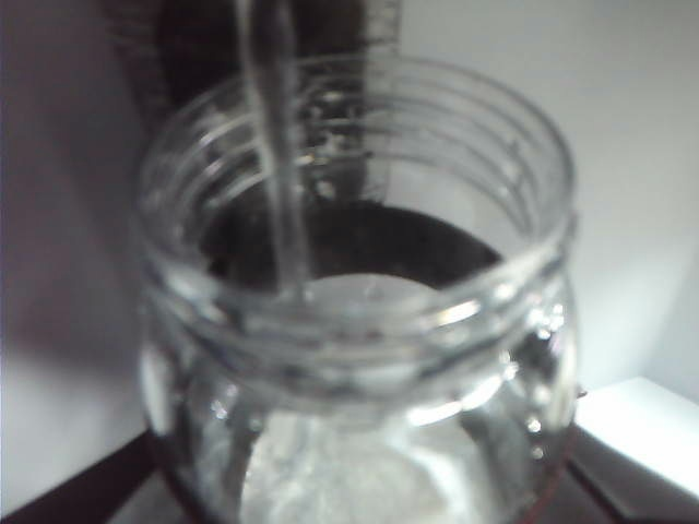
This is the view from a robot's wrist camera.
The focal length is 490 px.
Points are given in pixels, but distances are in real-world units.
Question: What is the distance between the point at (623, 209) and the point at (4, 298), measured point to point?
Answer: Roughly 191 mm in a straight line.

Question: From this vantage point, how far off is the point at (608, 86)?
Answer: Looks like 150 mm.

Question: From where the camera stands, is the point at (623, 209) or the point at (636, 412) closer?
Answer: The point at (623, 209) sits closer.

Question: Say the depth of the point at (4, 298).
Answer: Roughly 125 mm from the viewpoint.

